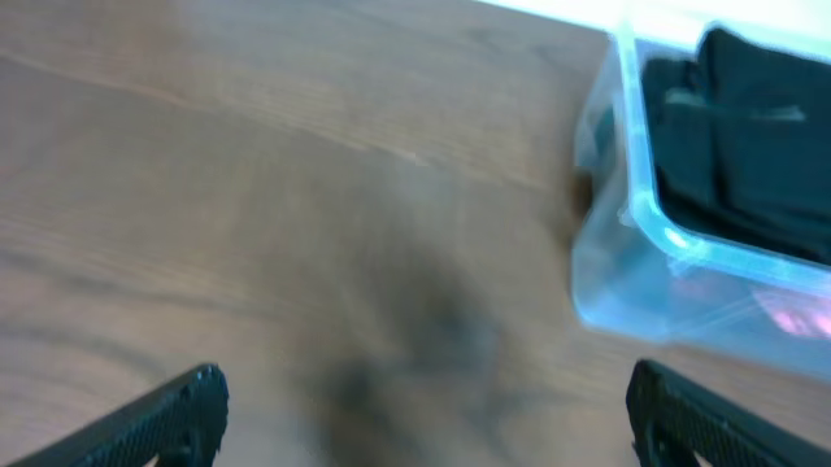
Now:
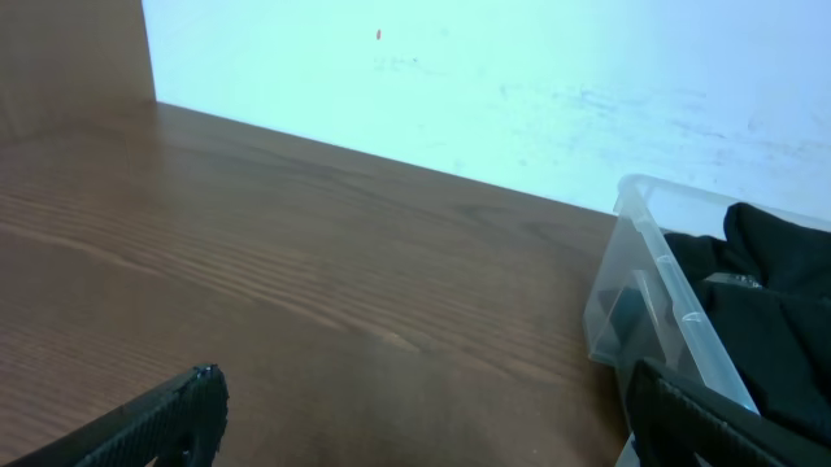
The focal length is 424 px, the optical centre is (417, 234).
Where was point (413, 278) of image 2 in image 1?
[426, 105]
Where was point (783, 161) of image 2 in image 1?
out of view
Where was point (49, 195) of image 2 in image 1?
[91, 40]
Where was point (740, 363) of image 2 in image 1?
[660, 165]
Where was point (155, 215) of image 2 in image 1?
[189, 56]
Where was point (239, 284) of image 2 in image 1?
[279, 117]
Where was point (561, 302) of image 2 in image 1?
[557, 123]
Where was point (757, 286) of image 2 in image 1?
[702, 105]
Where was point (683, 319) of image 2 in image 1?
[628, 134]
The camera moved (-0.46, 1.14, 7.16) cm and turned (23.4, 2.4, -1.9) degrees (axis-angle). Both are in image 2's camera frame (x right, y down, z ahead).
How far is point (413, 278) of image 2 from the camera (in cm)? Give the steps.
Match in image 1: (426, 105)
Lens distortion: small
With the camera's turn undone = (426, 105) rotated by (-23.4, -2.4, 1.9) degrees = (409, 282)
Shift in x = 409 − 413 = -4 px, too small to triangulate
Estimated depth ≈ 40.2 cm
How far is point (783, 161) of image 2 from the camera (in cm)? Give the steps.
Match in image 1: out of view, so can't triangulate
Estimated depth ≈ 51.0 cm
